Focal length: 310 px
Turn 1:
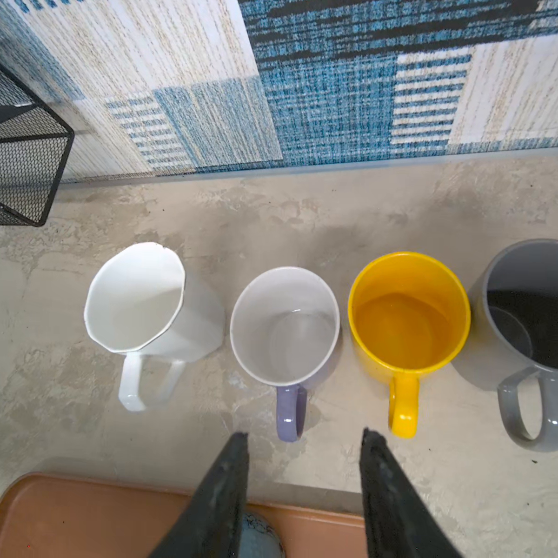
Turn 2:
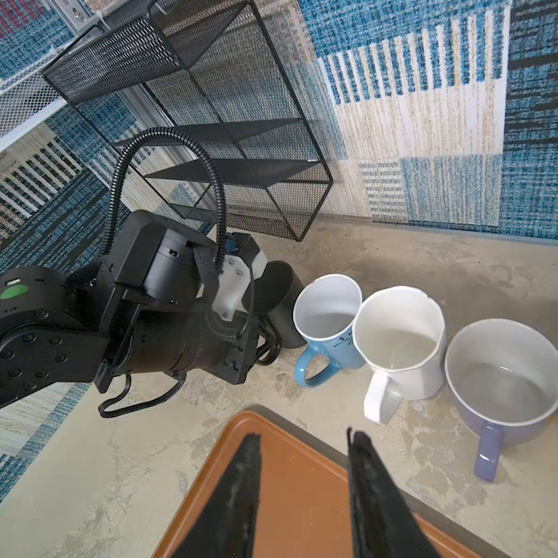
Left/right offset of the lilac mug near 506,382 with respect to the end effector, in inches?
right: 8.4

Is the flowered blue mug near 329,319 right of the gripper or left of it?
right

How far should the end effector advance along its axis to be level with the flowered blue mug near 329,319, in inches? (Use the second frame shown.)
10.9

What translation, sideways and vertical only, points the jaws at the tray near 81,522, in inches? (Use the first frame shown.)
left: 8.0; down: 9.2

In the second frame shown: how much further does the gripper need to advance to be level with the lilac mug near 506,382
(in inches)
7.1

